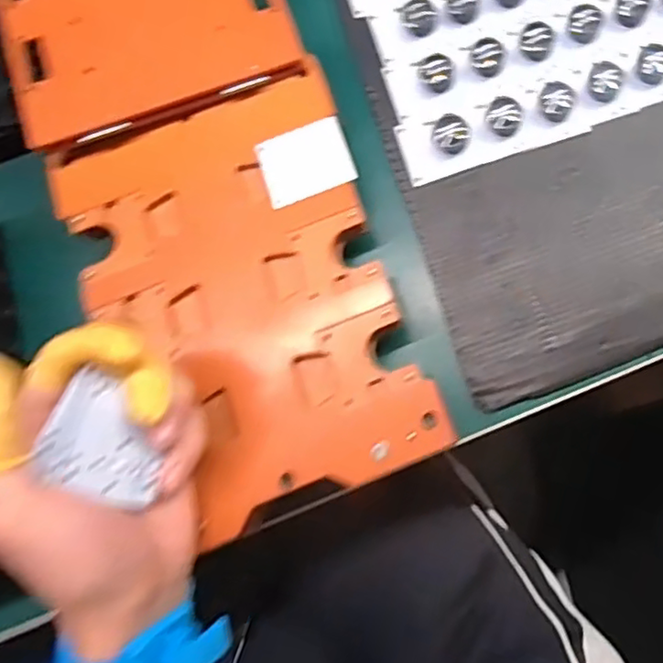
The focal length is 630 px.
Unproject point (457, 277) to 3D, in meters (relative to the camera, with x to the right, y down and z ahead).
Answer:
(0.075, -0.034, 0.364)

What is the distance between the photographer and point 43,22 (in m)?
0.40

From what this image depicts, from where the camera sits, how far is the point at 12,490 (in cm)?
28.3

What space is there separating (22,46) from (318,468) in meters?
0.30

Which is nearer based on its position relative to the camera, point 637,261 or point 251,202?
point 637,261

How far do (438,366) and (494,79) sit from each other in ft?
0.61

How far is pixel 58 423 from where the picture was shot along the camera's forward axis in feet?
1.00

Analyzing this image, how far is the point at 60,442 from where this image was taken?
0.30 metres

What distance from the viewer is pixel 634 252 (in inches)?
13.43

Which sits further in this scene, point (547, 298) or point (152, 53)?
point (152, 53)

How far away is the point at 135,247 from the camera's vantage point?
38.7 cm

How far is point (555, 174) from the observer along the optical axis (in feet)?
1.17

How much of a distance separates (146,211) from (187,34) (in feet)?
0.36

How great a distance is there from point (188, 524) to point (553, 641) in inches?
10.56

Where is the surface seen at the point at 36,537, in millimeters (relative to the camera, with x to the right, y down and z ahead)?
(-106, 72, 289)

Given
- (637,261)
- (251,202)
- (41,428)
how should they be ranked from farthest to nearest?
(251,202), (637,261), (41,428)

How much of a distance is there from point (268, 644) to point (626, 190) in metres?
0.42

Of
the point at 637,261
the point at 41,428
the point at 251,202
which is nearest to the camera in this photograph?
the point at 41,428

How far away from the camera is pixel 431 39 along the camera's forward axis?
0.39 meters

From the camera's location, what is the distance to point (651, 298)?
33.5 centimetres

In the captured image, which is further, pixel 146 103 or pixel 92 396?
pixel 146 103

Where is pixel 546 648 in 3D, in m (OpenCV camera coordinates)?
(0.147, 0.204, 0.444)

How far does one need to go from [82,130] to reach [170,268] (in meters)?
0.10
